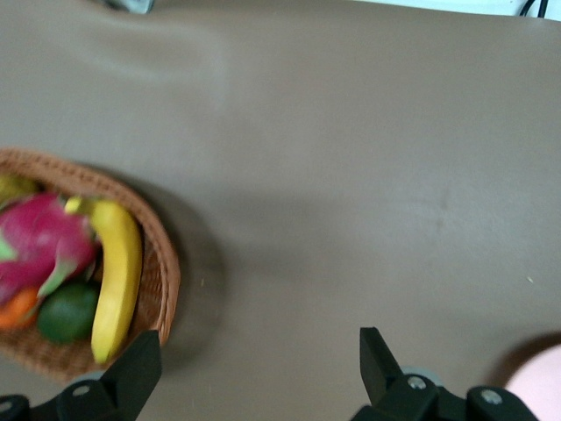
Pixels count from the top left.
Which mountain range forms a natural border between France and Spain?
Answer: The Pyrenees
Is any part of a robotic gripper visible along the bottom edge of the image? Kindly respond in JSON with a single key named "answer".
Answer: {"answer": "yes"}
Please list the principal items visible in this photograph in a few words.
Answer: Basket, assorted fruit, black gripper fingers, pale pink object
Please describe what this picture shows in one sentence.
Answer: A woven basket of colorful fruit rests at the left of a plain greyish surface, with black gripper fingers at the bottom edge and part of a pale pink object in the lower right corner.
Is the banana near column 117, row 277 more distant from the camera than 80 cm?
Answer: No
